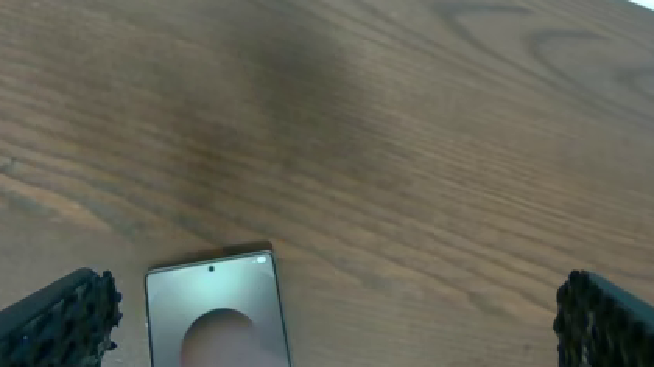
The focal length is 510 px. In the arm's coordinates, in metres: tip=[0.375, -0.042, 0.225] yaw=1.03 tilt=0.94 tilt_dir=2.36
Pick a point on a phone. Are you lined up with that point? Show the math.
Phone: pixel (215, 310)
Where the gripper would land if it went straight down: (211, 341)
Offset right in the picture ≈ 0.001 m
Offset up in the picture ≈ 0.017 m
Picture right, in the arm's axes = (cos(yaw), sin(yaw)) = (cos(1.03), sin(1.03)) = (0.515, 0.857)
Picture up, in the arm's axes = (-sin(yaw), cos(yaw)) = (-0.857, 0.515)
Move = offset right × picture right + offset up × picture up = 0.001 × (0.515, 0.857) + 0.017 × (-0.857, 0.515) = (-0.014, 0.010) m
New position = tip + move = (0.375, -0.042) + (-0.014, 0.010) = (0.361, -0.032) m
Length of the move = √((-0.014)² + 0.010²) = 0.017 m
Lined up (within 0.02 m)? 0.017 < 0.02, so yes
